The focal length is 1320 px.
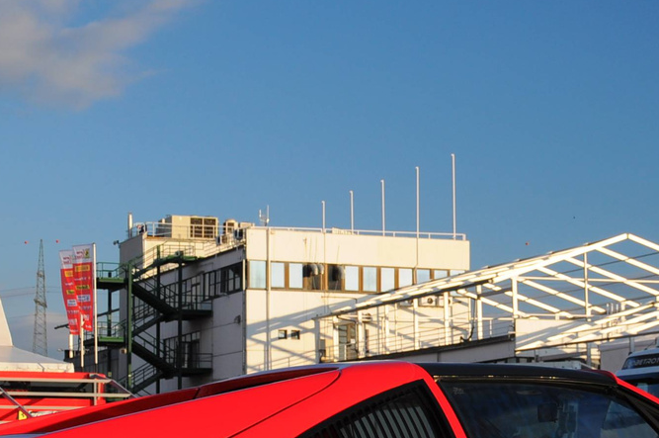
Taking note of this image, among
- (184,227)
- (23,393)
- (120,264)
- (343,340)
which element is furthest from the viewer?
(184,227)

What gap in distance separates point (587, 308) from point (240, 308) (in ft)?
71.0

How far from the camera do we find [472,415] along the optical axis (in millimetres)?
4331

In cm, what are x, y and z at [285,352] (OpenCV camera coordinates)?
(-185, 560, 5547)

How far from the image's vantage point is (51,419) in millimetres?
4742

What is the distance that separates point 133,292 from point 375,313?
14832mm

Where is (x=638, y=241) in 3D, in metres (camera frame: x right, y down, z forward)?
(9.24, 0.65, 38.81)

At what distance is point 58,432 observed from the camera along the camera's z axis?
157 inches

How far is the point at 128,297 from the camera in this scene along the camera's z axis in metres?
62.5

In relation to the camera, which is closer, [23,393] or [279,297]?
[23,393]

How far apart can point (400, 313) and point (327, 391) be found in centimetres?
5025

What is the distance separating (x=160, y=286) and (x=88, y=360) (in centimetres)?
482

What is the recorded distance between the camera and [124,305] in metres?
63.4

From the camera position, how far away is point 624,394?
4.68 metres

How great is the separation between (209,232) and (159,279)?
1602 centimetres

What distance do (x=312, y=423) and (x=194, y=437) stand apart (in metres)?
0.37

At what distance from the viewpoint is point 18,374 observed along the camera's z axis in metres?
28.7

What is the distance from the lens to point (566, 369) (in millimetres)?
4729

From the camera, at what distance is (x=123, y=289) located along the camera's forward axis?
63.3 m

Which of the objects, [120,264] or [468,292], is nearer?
[468,292]

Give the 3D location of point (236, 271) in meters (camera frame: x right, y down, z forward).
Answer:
(-3.96, 2.29, 57.61)

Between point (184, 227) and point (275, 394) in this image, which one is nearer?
point (275, 394)

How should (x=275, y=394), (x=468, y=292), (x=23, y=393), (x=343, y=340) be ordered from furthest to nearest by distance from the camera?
(x=343, y=340) → (x=468, y=292) → (x=23, y=393) → (x=275, y=394)
